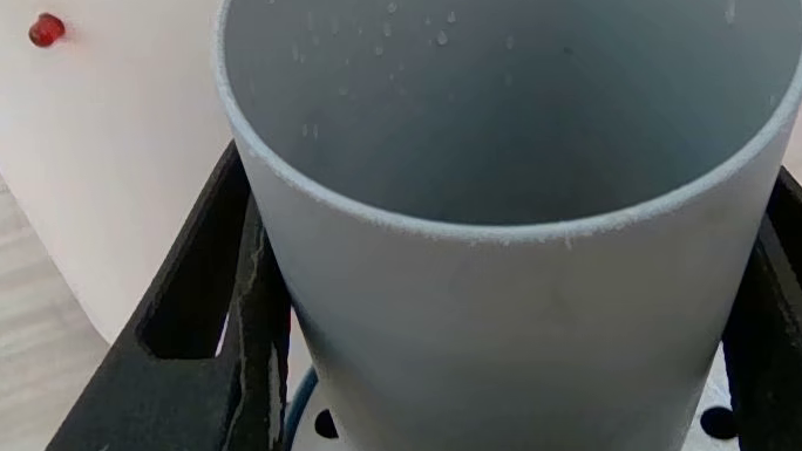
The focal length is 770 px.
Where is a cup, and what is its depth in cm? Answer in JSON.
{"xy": [520, 27], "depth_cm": 12.5}
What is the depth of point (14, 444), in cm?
23.5
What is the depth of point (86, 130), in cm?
17.0
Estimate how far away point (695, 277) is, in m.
0.07
